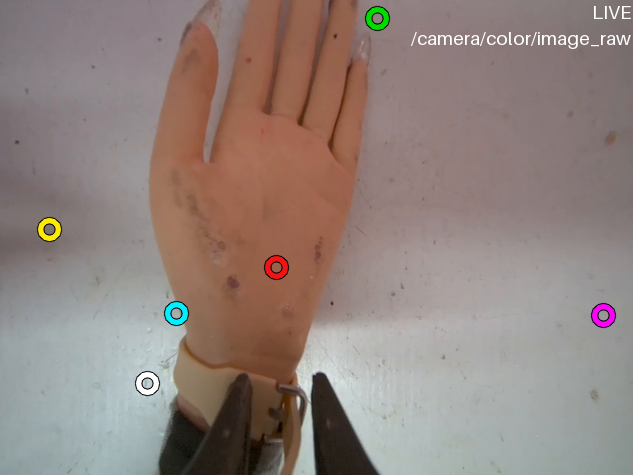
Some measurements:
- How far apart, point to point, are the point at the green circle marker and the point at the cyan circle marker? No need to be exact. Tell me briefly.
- Looks like 181 millimetres.
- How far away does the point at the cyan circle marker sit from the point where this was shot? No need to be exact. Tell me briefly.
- 134 millimetres from the camera.
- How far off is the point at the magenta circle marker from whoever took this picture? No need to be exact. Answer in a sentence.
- Its depth is about 171 millimetres.
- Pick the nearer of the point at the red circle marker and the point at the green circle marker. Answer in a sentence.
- It looks like the point at the red circle marker is nearer.
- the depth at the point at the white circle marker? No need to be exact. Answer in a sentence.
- I'd say 134 millimetres.
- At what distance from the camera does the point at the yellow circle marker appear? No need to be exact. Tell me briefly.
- 122 millimetres, roughly.
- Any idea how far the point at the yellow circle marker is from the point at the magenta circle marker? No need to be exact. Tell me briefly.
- Around 308 millimetres, point to point.
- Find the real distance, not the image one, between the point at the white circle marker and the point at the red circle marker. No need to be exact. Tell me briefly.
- approx 99 millimetres
